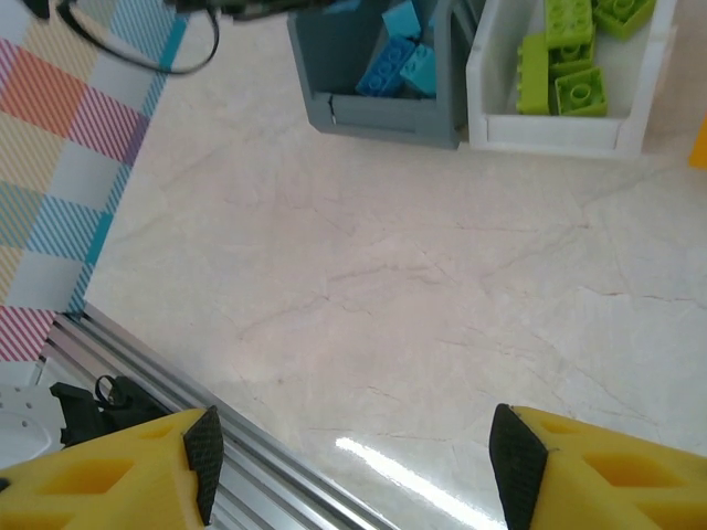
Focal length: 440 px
point (75, 405) vs point (577, 178) depth delta: 9 cm
d(point (265, 321), point (470, 122)): 28 cm
point (345, 393) or point (265, 321) nearer camera: point (345, 393)
point (317, 420) depth value: 41 cm
point (134, 21) range from camera: 67 cm
